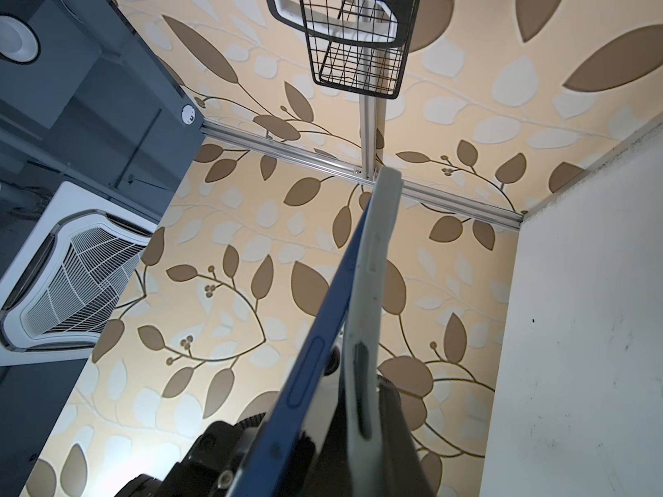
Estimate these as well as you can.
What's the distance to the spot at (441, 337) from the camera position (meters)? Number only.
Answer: 0.669
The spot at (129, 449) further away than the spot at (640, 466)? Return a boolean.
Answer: true
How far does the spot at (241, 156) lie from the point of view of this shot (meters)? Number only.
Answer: 0.871
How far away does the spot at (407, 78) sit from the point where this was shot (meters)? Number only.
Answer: 0.463
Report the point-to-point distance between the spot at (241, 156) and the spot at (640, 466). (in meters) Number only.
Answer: 0.966
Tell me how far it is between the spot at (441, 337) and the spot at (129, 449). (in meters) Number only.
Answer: 0.763
